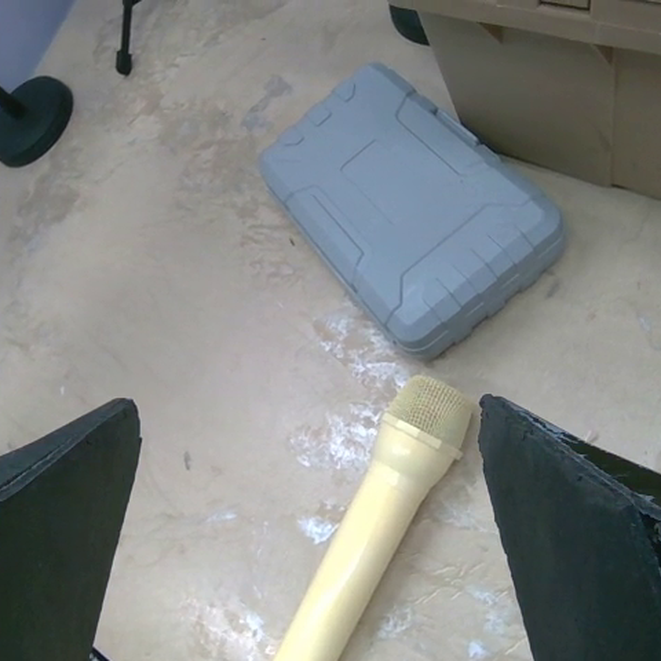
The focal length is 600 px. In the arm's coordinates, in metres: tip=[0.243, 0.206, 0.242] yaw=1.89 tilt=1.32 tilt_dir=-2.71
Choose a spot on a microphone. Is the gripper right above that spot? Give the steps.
Microphone: pixel (426, 419)
Going straight down, the gripper lands at: (471, 559)
Error right in the image: about -0.006 m
Error up in the image: about 0.065 m
Image right, in the arm's axes = (cos(yaw), sin(yaw)) = (cos(1.89), sin(1.89)) = (-0.314, 0.949)
Image up, in the arm's axes = (-sin(yaw), cos(yaw)) = (-0.949, -0.314)
Move = error right * image right + error up * image up = -0.006 * (-0.314, 0.949) + 0.065 * (-0.949, -0.314) = (-0.060, -0.026) m
Goal = tip + move = (0.243, 0.206) + (-0.060, -0.026) = (0.183, 0.180) m
Distance to move = sqrt((-0.060)^2 + (-0.026)^2) = 0.065 m
Lined up (within 0.02 m)? 0.065 >= 0.02, so no
